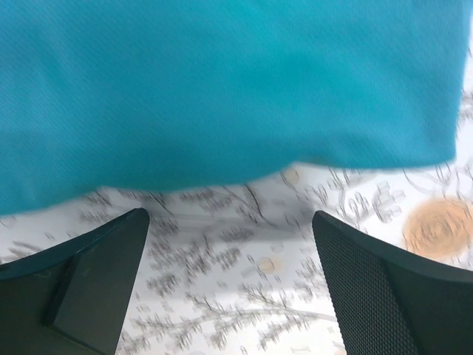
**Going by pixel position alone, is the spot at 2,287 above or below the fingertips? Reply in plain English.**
In the picture, the spot at 2,287 is below the fingertips.

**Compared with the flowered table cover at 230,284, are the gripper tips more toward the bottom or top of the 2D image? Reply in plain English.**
The gripper tips are closer to the top edge than the flowered table cover at 230,284.

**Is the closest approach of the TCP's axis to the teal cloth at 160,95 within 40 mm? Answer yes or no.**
No.

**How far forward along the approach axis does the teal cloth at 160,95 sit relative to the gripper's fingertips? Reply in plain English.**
Along the tool axis, the teal cloth at 160,95 sits beyond the tool tip by 24 mm.

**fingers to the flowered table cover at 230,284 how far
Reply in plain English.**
The flowered table cover at 230,284 lies roughly 46 mm from the fingertips.

